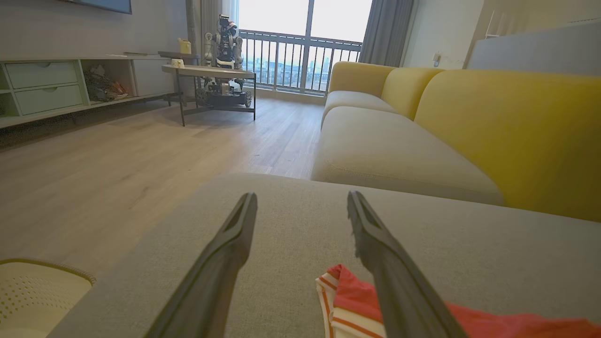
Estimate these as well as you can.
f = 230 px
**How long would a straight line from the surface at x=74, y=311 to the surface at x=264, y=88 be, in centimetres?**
365.4

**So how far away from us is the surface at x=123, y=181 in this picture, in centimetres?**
111.4

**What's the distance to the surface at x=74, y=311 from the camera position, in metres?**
0.228

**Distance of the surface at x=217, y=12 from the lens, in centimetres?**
319.5

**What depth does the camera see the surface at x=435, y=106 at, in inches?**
49.1

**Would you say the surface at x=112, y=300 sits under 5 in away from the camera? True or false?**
False

